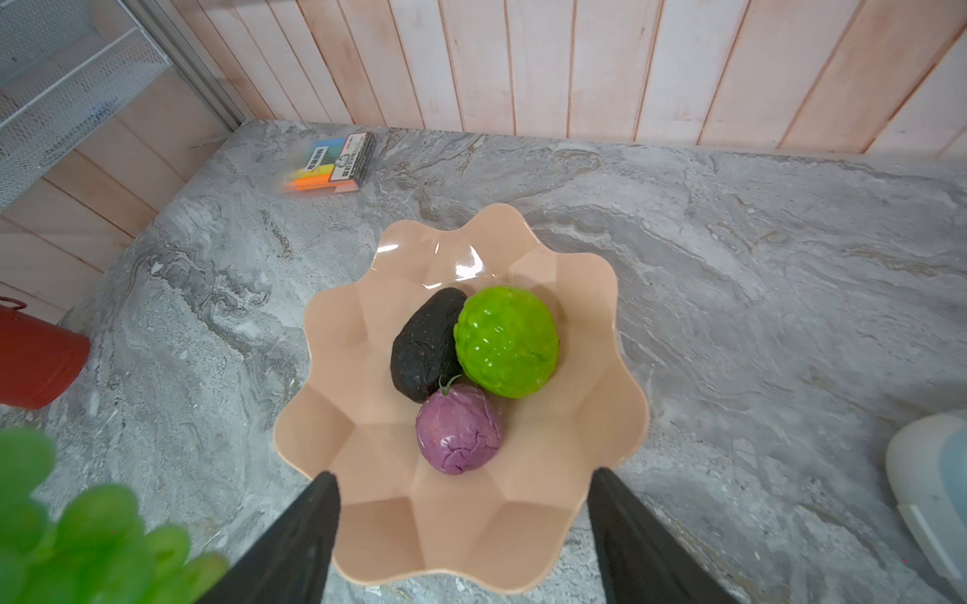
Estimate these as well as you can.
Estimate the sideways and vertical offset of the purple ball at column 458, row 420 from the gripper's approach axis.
The in-plane displacement from the gripper axis to the purple ball at column 458, row 420 amounts to 0.5 cm left and 7.6 cm down.

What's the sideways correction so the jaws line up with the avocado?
Maybe 3.1 cm left.

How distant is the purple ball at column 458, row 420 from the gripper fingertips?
approx 12.5 cm

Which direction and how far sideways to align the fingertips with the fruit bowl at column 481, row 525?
About 0.9 cm right.

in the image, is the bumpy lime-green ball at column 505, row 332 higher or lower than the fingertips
In the image, the bumpy lime-green ball at column 505, row 332 appears higher than the fingertips.

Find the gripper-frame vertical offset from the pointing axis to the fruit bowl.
Estimate: 12.0 cm down.

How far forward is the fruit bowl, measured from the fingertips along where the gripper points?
I'd say 6.4 cm.

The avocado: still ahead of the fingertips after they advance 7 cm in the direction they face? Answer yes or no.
yes

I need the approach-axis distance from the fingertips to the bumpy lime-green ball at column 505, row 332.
Something like 12.4 cm.

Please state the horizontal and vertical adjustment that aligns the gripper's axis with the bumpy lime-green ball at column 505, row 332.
It's 2.5 cm right and 2.9 cm down in the gripper's frame.

